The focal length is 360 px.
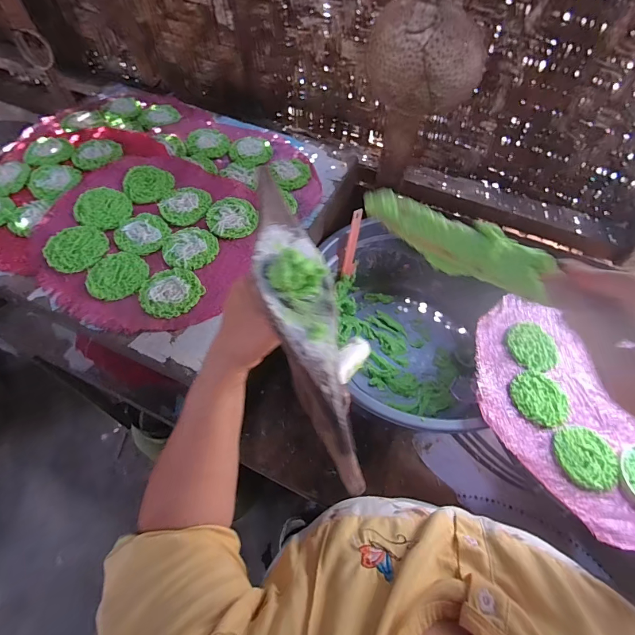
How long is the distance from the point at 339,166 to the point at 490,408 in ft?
1.596

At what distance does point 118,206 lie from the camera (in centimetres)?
57.1

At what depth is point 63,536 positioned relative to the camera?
1.167 metres

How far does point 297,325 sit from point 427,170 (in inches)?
29.05

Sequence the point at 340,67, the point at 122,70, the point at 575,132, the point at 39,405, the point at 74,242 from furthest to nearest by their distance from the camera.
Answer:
the point at 39,405, the point at 122,70, the point at 340,67, the point at 575,132, the point at 74,242

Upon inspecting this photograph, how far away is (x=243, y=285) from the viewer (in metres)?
0.302

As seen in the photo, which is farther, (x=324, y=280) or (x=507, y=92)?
(x=507, y=92)

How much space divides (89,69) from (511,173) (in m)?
1.200

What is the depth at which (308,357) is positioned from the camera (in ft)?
0.817

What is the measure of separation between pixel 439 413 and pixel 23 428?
160.9 cm

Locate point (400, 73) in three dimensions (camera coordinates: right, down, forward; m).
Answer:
(0.128, -0.376, 0.552)

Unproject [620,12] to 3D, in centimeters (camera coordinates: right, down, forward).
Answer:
(46.6, -46.8, 55.2)

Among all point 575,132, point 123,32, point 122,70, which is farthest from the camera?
point 122,70

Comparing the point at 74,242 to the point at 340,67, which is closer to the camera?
the point at 74,242

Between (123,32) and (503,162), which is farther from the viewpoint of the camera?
(123,32)

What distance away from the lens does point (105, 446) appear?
1.308 metres

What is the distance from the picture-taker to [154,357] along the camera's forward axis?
17.52 inches

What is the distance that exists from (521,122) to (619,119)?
15.8cm

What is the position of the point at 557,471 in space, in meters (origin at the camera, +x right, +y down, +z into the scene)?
(0.300, 0.192, 0.448)

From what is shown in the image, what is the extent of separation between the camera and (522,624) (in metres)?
0.227

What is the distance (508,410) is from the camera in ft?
1.595

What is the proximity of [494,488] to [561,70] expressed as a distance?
73.7cm

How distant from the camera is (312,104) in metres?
0.866
